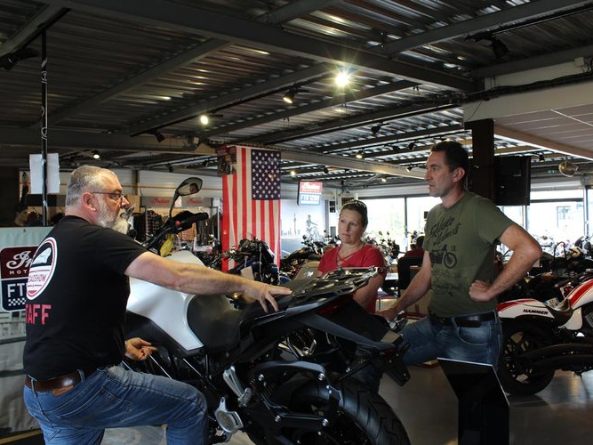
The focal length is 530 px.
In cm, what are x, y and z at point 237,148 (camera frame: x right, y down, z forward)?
(-112, -142, 1007)

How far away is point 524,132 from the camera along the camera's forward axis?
26.0ft

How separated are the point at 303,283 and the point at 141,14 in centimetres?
254

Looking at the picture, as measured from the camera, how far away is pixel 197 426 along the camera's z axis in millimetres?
2145

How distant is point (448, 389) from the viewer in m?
4.58

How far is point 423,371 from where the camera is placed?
5142 mm

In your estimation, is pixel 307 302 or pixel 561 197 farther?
pixel 561 197

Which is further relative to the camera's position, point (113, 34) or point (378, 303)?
point (378, 303)

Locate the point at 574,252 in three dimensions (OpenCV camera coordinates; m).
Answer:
(3.75, 0.40, 7.12)

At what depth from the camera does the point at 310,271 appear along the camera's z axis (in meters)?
4.78

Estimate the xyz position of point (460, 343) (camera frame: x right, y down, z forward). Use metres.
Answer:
(0.76, 0.57, 2.46)

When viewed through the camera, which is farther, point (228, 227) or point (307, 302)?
point (228, 227)

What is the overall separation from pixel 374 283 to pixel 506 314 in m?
1.85

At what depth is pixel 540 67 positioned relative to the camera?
5.89m

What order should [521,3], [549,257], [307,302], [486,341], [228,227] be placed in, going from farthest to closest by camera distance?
[228,227] > [549,257] > [521,3] > [486,341] > [307,302]

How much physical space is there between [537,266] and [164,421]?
6.72 meters

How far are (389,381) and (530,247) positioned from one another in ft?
9.61

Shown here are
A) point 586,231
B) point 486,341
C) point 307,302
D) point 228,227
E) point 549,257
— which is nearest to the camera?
point 307,302

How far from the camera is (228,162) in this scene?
10034 millimetres

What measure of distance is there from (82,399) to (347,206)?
1.87 metres

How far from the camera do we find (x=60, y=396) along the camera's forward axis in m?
1.91

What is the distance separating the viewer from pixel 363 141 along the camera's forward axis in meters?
11.0

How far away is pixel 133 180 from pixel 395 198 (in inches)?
457
